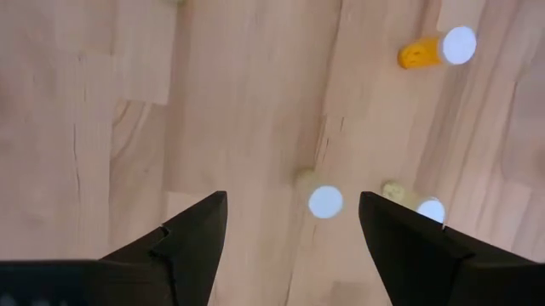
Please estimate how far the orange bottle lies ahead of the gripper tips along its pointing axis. About 12.7cm.
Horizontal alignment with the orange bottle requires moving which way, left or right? Right.
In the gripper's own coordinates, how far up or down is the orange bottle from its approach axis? Up by 5.7cm.
